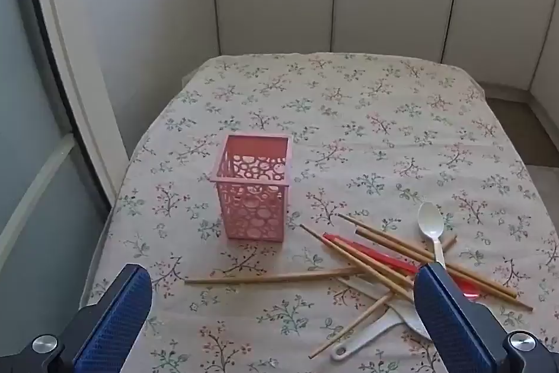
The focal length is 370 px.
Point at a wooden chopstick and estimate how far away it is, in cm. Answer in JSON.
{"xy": [342, 271], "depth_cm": 37.7}
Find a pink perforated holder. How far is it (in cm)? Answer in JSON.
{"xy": [254, 206], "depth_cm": 37.6}
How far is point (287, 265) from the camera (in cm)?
39.3
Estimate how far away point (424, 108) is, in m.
0.628
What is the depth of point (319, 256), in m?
0.402
